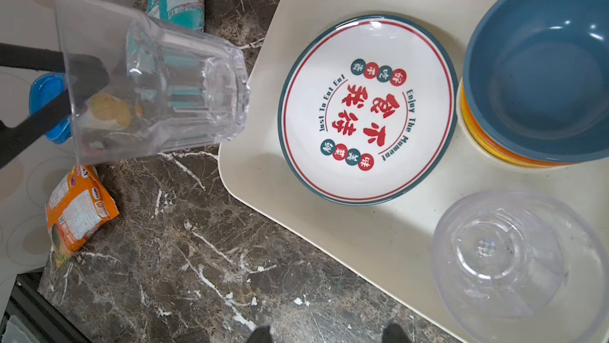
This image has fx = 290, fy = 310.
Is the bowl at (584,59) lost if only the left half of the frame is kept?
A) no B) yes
B
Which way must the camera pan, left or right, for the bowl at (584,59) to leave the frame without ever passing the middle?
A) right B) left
B
